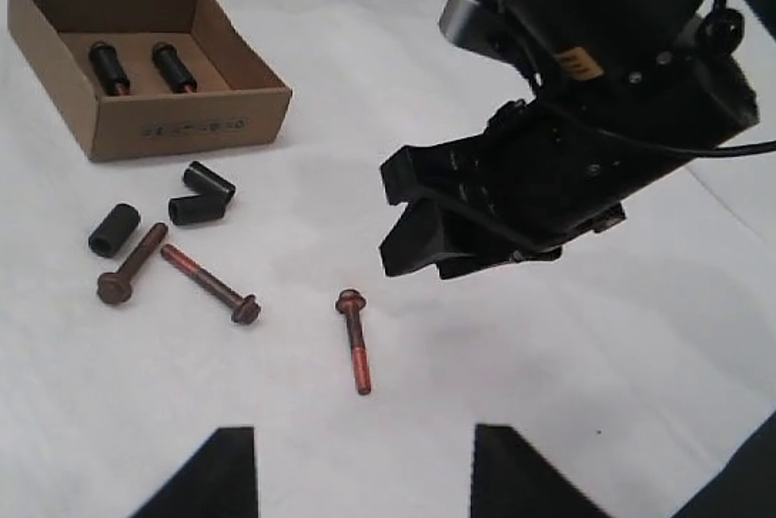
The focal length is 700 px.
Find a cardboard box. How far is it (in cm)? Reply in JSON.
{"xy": [193, 119], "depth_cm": 47.8}
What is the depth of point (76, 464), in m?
0.339
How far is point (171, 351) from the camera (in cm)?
40.2
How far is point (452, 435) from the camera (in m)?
0.450
